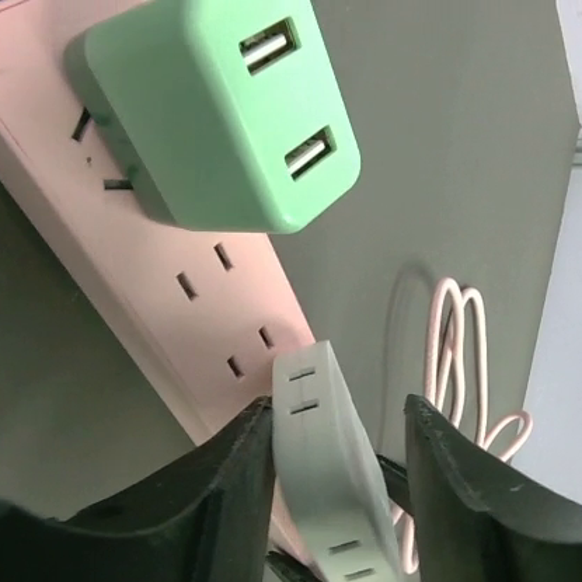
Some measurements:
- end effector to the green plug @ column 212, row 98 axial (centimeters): 0.7
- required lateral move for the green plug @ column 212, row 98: left
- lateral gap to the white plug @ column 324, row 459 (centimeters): 0.4 left
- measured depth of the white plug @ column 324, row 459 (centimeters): 12.7
